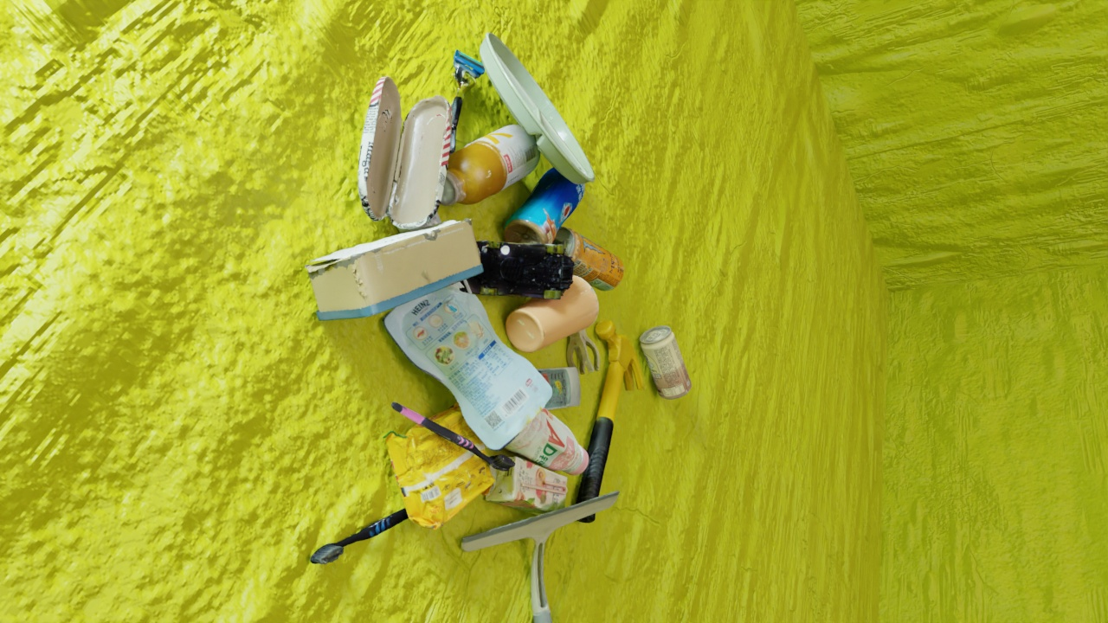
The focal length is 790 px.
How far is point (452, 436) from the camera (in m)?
0.824
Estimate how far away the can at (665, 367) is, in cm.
133.5
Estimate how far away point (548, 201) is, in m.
1.058
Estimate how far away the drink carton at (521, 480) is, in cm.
97.5
